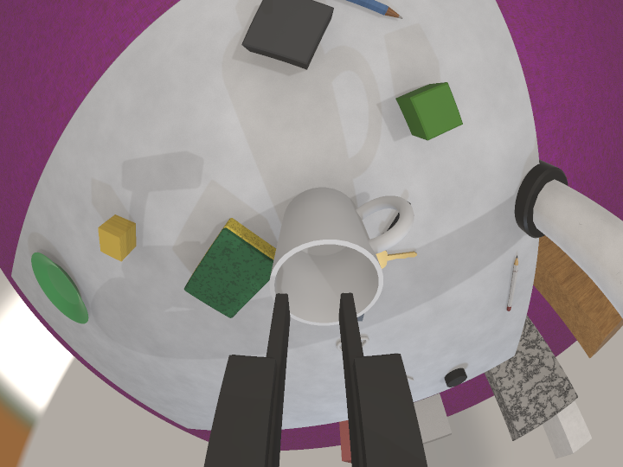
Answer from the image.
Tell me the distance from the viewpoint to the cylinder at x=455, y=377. 36.3 cm
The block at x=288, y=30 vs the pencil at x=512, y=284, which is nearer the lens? the block
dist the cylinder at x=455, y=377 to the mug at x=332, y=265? 38.4 cm
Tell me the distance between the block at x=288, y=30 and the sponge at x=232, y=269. 19.9 cm
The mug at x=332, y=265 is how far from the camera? 22.1 cm
